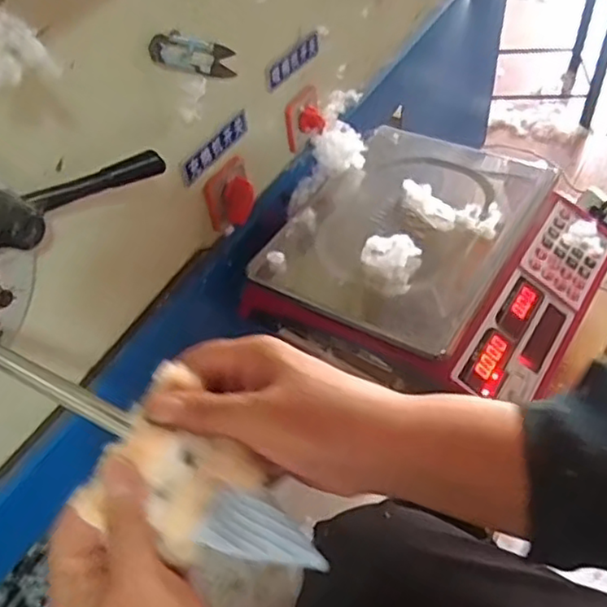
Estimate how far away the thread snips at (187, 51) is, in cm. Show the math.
Edge pixels: (148, 46), (236, 73)
True size ≈ 8.0 cm
Size in the image = √((236 − 148)² + (73 − 46)²) = 92 px
Focal length ≈ 650 px
Depth = focal length × true size / size in the image = 650 × 8.0 / 92 = 56.5 cm
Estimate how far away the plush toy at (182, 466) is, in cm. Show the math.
Edge pixels: (123, 436), (326, 571)
True size ≈ 11.5 cm
Size in the image = √((326 − 123)² + (571 − 436)²) = 244 px
Depth = focal length × true size / size in the image = 650 × 11.5 / 244 = 30.6 cm
